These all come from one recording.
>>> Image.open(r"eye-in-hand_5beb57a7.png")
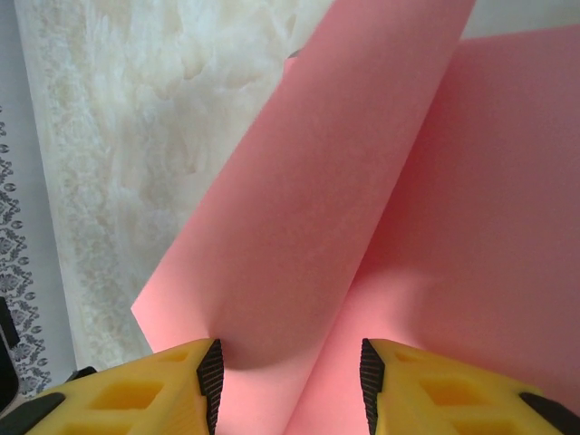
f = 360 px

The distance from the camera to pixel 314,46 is 8.6 centimetres.
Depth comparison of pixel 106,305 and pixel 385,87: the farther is pixel 106,305.
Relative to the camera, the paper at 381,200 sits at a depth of 8.9 centimetres.
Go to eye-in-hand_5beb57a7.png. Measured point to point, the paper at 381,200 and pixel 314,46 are 4.1 centimetres apart.
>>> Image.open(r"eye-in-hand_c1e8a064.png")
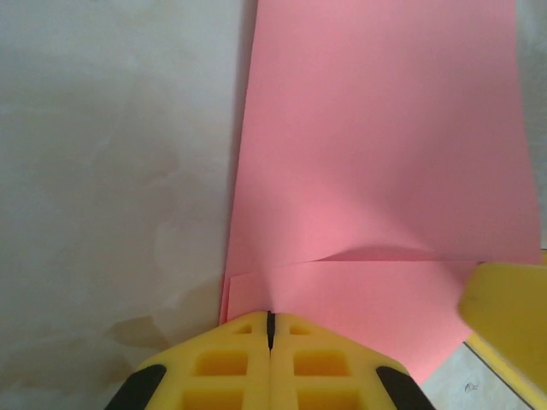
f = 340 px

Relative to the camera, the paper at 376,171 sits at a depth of 10.3 centimetres.
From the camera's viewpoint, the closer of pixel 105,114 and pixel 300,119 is pixel 105,114.
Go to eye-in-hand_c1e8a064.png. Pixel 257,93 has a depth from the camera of 8.0 centimetres.
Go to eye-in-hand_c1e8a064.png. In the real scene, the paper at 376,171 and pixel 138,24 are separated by 7.4 centimetres, point to point.
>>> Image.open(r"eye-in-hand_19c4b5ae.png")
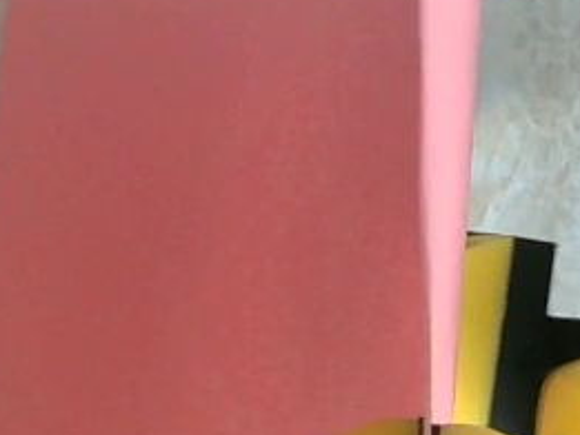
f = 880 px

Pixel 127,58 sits 15.5 centimetres from the camera.
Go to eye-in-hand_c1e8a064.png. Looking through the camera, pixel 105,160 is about 6.6 centimetres away.
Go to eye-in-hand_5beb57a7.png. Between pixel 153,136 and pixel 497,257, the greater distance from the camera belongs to pixel 153,136.
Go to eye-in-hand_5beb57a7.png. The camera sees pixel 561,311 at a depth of 7.2 centimetres.
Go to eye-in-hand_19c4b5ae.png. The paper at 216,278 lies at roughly 17.7 centimetres from the camera.
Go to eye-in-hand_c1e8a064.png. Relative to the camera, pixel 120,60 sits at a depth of 6.4 centimetres.
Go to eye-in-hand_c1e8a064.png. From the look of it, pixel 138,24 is 6.4 centimetres from the camera.
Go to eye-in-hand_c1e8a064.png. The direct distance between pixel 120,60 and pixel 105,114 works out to 1.1 centimetres.
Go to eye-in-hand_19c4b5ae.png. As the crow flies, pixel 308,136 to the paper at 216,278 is 3.8 centimetres.
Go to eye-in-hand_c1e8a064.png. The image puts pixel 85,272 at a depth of 6.8 centimetres.
